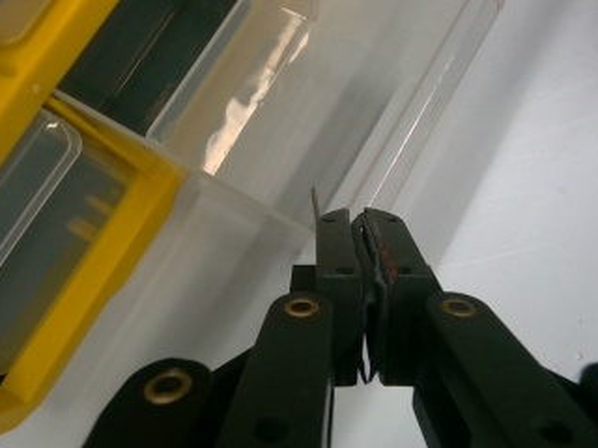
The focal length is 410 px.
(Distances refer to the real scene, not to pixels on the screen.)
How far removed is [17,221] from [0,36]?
0.054 m

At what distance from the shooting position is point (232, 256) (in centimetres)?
22.6

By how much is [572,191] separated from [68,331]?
0.916ft

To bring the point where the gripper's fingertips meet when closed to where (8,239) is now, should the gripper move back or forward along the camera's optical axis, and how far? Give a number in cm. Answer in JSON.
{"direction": "forward", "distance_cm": 1.8}

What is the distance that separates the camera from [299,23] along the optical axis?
248 millimetres

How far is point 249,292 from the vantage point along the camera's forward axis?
0.730ft

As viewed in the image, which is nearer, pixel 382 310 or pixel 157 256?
pixel 382 310

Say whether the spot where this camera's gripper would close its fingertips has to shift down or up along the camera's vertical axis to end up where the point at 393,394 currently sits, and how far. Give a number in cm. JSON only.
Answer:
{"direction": "down", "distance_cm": 8.3}

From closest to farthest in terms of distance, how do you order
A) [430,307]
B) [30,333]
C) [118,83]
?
[430,307] < [30,333] < [118,83]

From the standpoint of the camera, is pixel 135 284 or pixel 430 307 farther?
pixel 135 284

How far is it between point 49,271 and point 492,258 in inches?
8.75

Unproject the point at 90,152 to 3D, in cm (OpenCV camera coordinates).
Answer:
(-8.8, -3.0, 17.5)

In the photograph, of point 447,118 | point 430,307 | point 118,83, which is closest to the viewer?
point 430,307

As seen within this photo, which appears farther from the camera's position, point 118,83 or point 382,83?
point 382,83

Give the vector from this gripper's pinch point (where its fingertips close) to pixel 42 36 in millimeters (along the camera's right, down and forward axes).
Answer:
(-87, -61, 4)

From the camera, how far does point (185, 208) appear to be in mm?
231

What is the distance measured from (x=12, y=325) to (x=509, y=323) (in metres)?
0.242

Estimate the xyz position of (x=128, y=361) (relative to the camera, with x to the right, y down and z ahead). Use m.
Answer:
(-0.090, 0.073, 0.218)

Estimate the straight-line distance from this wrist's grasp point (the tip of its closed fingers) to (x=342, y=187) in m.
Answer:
0.122

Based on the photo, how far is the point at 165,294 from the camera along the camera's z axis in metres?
0.223

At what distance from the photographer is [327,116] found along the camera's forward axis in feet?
0.781

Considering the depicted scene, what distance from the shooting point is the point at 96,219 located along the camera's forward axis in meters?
0.197

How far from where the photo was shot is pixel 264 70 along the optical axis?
24.3 centimetres

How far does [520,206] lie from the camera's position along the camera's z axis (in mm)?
227

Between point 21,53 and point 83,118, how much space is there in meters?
0.031

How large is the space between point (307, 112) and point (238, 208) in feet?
0.227

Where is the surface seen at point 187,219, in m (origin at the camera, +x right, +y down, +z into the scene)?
(-0.062, -0.003, 0.230)
